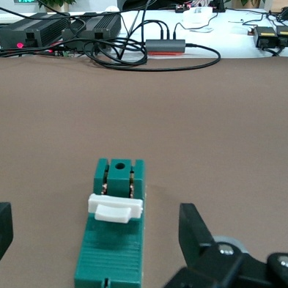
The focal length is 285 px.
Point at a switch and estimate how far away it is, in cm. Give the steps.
Location: (112, 232)
Edge pixels: (86, 222), (143, 224)
Apparent size = sqrt((143 - 86)**2 + (224 - 222)**2) = 57 px
Actual size ~ 4.3 cm
Distance from the camera = focal length * actual size / apparent size = 285 * 4.3 / 57 = 21.5 cm
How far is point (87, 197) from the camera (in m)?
0.280
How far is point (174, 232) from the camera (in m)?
0.240
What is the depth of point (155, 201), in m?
0.271
